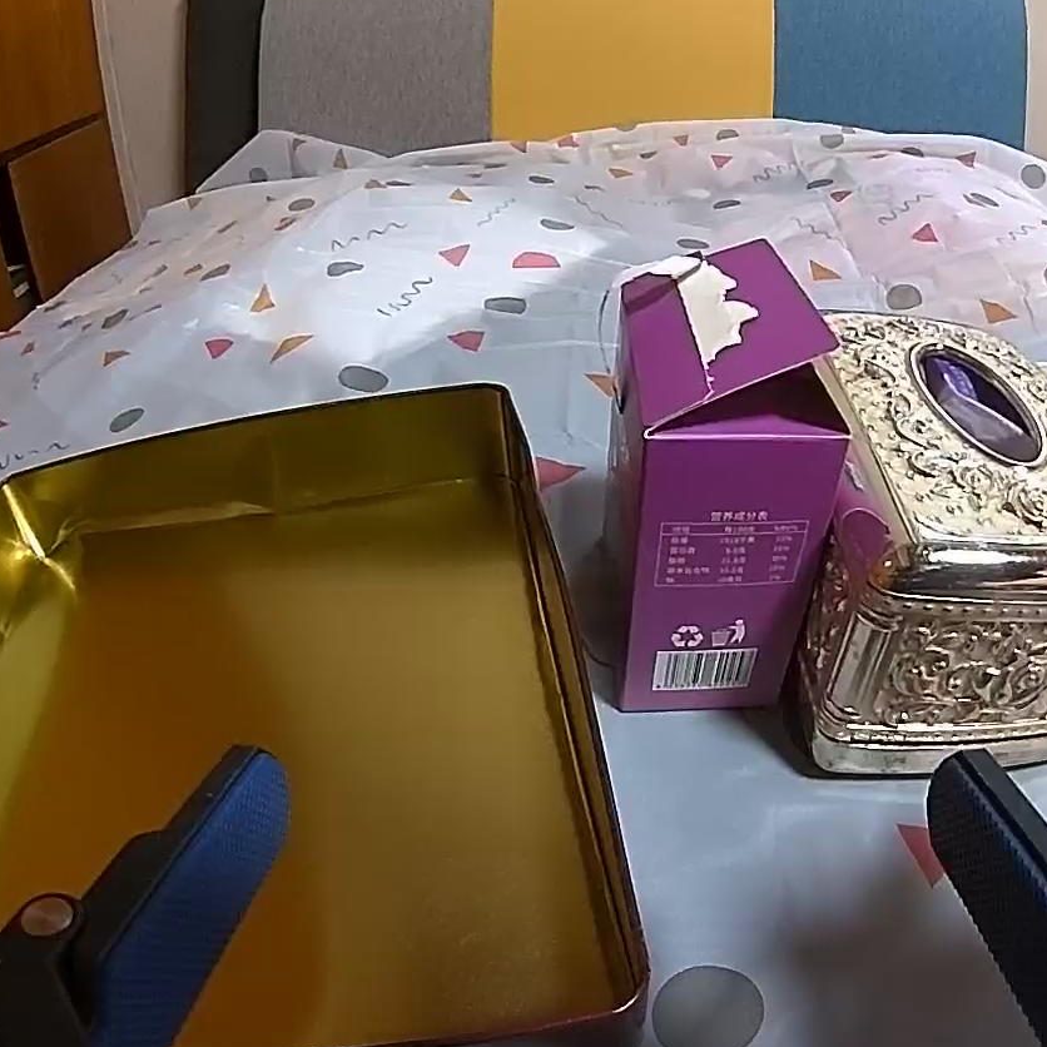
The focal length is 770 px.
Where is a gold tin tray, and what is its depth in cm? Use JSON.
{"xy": [337, 590], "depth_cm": 32.7}
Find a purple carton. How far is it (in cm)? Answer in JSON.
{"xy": [727, 455], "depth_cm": 21.0}
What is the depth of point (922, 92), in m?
0.881
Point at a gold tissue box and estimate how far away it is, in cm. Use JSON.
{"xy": [998, 574], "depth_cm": 19.8}
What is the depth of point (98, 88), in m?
1.128
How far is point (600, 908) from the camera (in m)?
0.213
